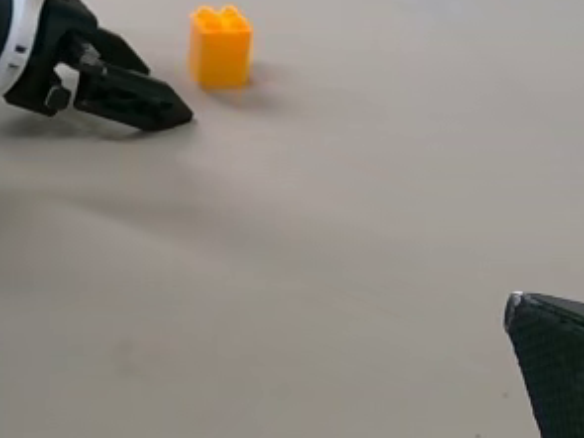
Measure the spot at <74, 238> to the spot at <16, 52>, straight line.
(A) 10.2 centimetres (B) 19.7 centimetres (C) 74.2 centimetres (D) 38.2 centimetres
A
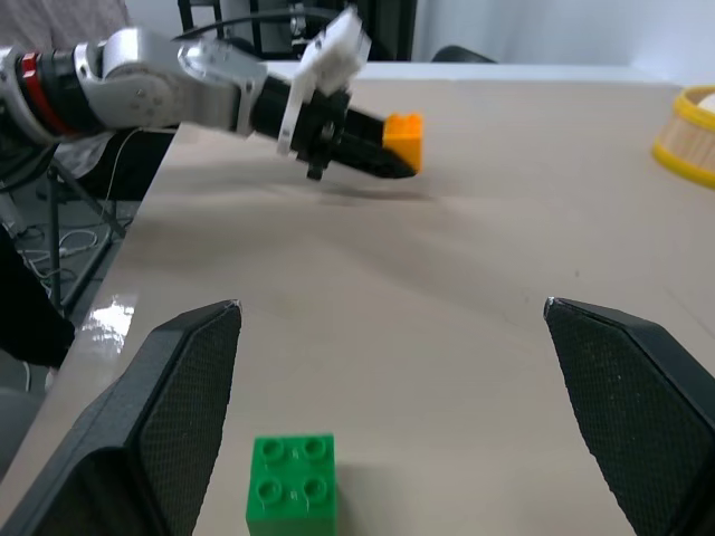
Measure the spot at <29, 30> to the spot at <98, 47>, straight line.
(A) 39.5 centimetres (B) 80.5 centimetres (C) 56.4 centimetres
B
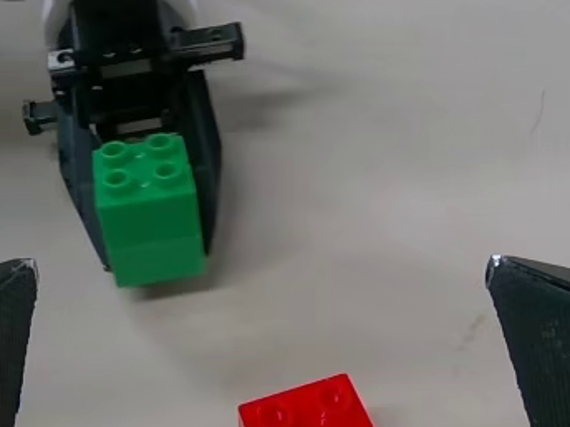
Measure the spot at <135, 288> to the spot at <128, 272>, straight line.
2.1 centimetres.
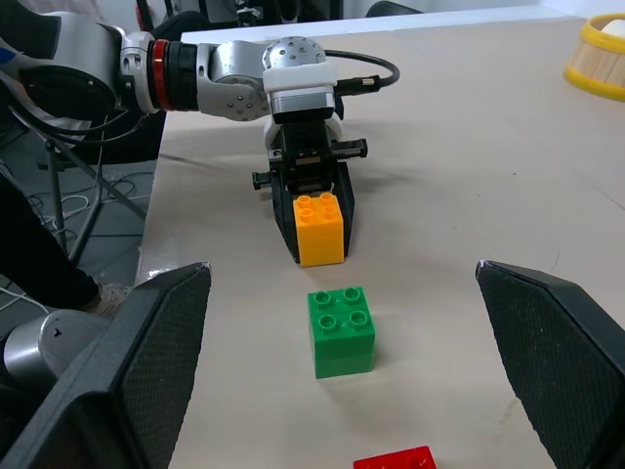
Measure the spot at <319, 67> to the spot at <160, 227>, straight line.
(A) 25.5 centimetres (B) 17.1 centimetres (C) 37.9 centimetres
B
